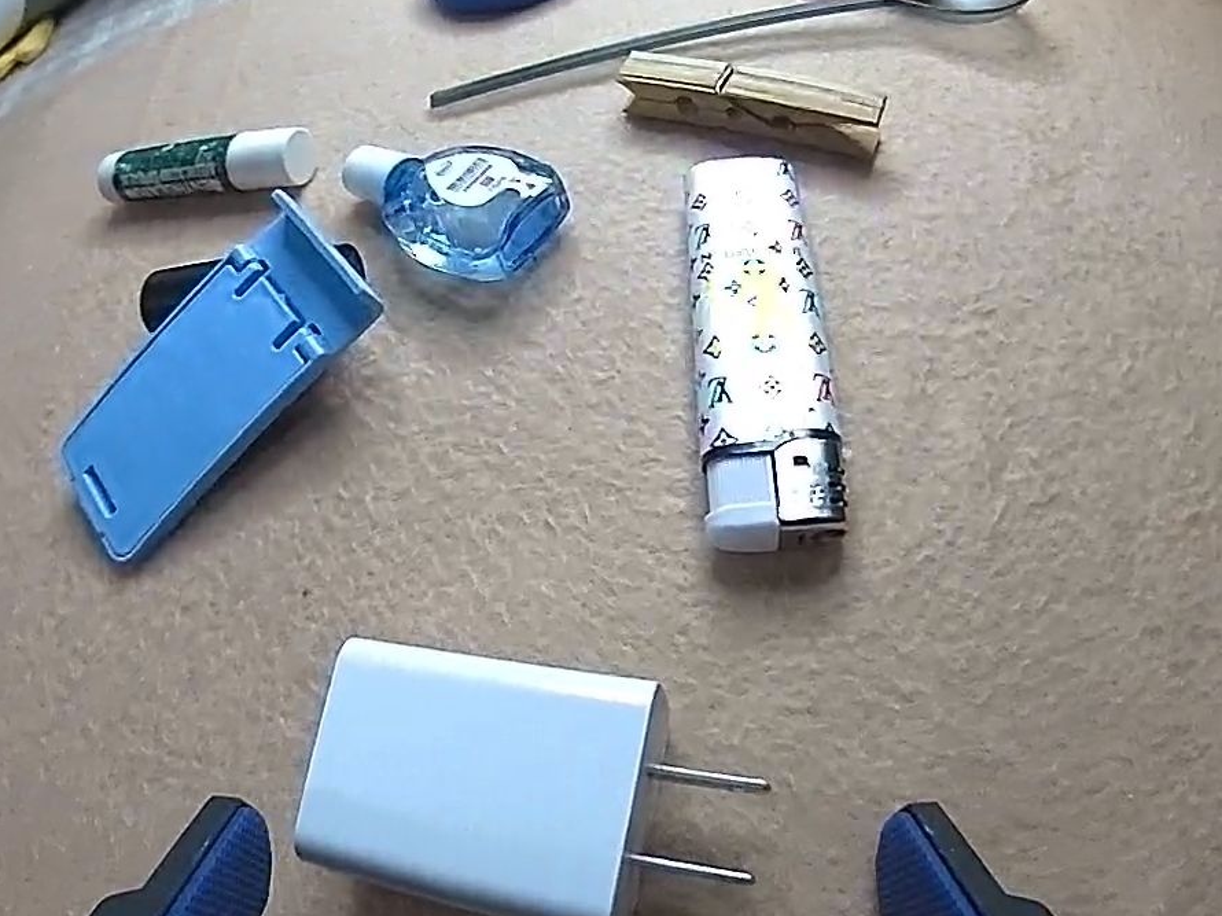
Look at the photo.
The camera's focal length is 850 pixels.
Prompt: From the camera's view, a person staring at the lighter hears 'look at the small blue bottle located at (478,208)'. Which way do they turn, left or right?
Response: left

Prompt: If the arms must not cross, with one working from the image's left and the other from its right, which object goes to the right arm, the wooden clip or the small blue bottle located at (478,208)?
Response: the wooden clip

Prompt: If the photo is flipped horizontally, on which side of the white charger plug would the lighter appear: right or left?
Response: left

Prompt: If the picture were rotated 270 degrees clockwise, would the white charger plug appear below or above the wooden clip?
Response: below

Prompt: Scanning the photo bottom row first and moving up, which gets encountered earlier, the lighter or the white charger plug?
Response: the white charger plug

